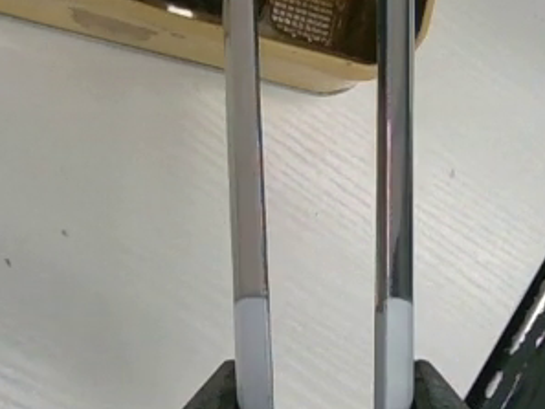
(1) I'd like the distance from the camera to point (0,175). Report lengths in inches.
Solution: about 10.6 inches
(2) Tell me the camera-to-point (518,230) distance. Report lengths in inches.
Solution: about 12.0 inches
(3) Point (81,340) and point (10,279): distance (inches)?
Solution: about 1.2 inches
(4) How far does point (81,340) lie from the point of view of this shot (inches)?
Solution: about 10.8 inches
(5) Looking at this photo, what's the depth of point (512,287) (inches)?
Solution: about 12.0 inches
